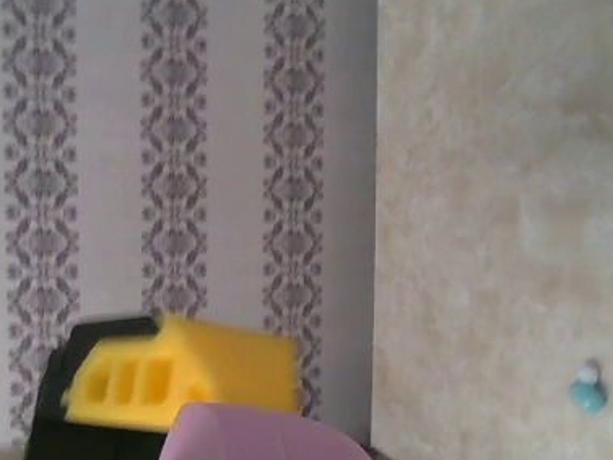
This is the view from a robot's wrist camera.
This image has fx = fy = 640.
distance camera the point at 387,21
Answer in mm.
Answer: About 667 mm.
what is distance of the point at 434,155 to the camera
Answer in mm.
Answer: About 572 mm.
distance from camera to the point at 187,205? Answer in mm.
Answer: About 691 mm.
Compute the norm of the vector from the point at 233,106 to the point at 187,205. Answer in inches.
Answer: About 4.7 in.
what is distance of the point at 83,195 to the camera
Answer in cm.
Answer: About 65.5 cm.
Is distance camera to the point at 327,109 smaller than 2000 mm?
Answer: Yes.
